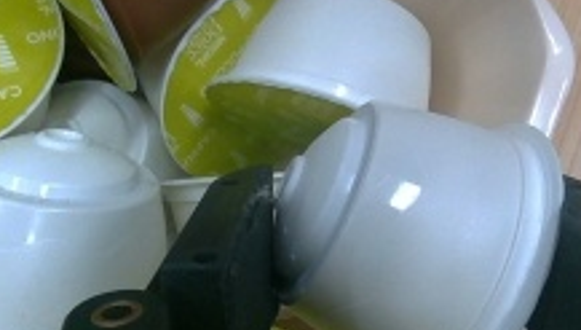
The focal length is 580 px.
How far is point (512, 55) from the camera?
4.76 inches

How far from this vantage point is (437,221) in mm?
78

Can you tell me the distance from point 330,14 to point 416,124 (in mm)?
42

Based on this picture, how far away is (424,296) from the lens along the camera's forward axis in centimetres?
7.7

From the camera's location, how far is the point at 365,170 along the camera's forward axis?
0.08 meters

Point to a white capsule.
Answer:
[424,248]

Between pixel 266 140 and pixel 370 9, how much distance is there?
0.121ft

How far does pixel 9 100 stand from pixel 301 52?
5.9cm

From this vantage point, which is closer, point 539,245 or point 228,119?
point 539,245

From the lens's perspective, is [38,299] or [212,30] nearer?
[38,299]

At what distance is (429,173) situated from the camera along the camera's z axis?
8.0 cm

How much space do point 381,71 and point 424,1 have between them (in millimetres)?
24

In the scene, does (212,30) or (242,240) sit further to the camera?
(212,30)

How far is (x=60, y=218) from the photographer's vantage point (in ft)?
0.34

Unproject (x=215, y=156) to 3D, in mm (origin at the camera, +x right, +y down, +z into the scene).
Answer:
(-17, -2, 140)

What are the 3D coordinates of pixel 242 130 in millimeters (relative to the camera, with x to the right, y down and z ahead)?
(-11, -8, 136)

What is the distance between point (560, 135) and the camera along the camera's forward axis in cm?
16.5

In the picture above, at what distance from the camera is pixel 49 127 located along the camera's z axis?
0.14 metres
